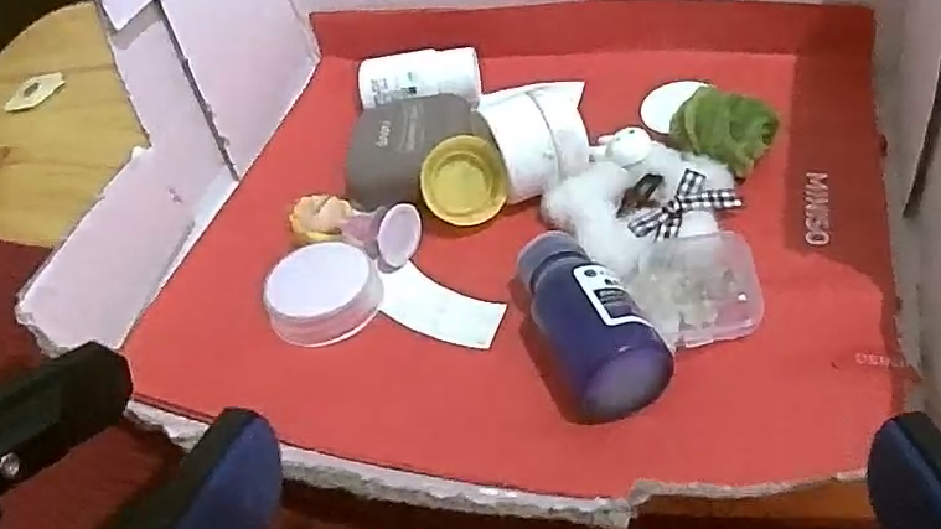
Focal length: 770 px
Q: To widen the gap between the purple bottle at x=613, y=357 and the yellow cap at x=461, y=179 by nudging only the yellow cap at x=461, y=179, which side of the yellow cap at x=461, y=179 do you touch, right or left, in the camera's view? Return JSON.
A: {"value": "right"}
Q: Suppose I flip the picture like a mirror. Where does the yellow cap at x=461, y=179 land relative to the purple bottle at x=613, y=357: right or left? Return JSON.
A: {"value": "right"}
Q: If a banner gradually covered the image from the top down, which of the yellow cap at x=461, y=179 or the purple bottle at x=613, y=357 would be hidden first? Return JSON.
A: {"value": "the yellow cap"}
